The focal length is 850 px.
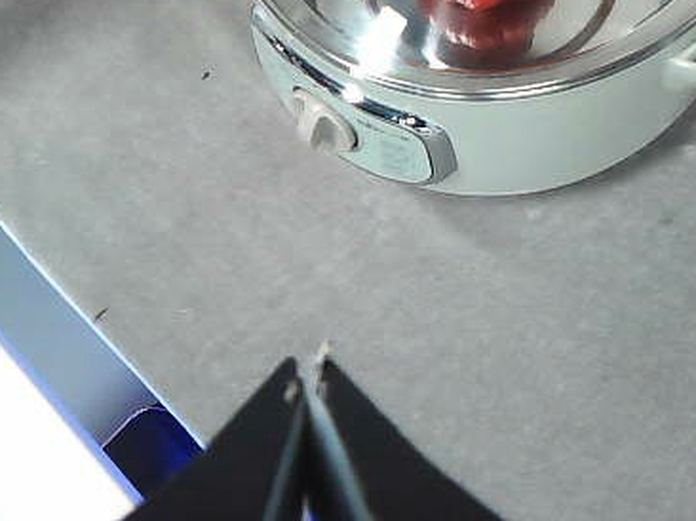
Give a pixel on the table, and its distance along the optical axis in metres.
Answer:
[636, 369], 0.438 metres

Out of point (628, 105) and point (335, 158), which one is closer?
point (628, 105)

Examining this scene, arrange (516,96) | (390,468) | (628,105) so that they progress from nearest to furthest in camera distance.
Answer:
(390,468), (516,96), (628,105)

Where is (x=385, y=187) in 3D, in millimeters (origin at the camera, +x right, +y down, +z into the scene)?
(21, -42, 484)

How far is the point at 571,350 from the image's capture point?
44.5cm

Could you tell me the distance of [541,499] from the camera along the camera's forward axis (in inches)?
16.91

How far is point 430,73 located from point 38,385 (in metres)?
0.291

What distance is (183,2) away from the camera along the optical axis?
53.6 centimetres

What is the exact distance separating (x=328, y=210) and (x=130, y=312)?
0.127 meters

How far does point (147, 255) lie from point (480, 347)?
0.196 meters

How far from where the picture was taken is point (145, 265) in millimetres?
492

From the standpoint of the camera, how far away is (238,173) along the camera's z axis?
49.9 centimetres

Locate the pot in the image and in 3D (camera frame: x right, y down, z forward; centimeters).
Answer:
(541, 124), at (8.1, -5.8, 36.4)

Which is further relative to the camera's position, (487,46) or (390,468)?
(487,46)

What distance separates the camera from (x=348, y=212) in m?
0.483

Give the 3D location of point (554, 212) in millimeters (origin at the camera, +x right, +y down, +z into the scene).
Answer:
(111, -26, 465)

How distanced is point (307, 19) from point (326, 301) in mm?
163

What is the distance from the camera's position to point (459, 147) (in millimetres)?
384

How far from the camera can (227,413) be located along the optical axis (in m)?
0.463
